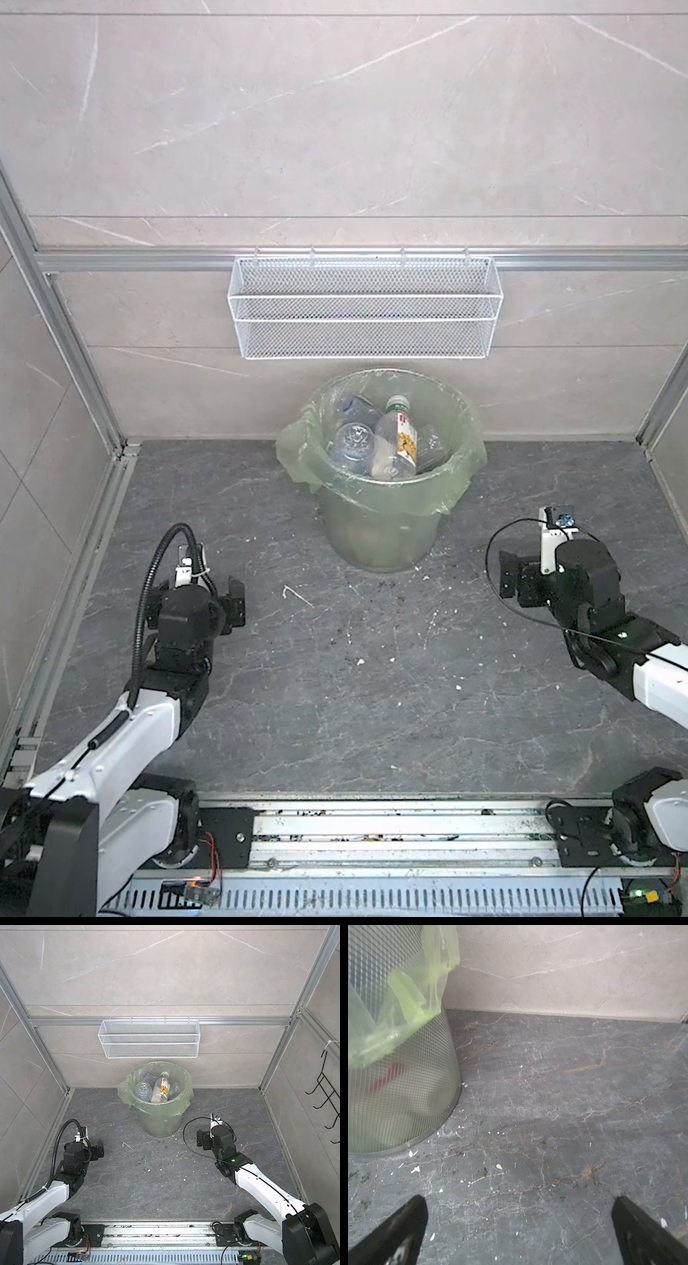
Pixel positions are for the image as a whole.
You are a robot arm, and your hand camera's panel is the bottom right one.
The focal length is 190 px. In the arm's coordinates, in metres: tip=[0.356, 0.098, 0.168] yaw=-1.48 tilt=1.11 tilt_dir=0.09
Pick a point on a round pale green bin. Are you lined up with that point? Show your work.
Round pale green bin: pixel (378, 1107)
Going straight down, the gripper lands at: (518, 1229)
Offset right in the picture ≈ -0.147 m
Offset up in the picture ≈ 0.096 m
Picture right, in the arm's axes = (cos(yaw), sin(yaw)) = (cos(-1.48), sin(-1.48)) = (0.091, -0.996)
Picture up, in the arm's axes = (-sin(yaw), cos(yaw)) = (0.996, 0.091)
Move = offset right × picture right + offset up × picture up = -0.147 × (0.091, -0.996) + 0.096 × (0.996, 0.091) = (0.082, 0.155) m
New position = tip + move = (0.356, 0.098) + (0.082, 0.155) = (0.438, 0.253) m
Distance to move = √(0.082² + 0.155²) = 0.175 m
Lined up (within 0.02 m)? 0.175 ≥ 0.02, so no
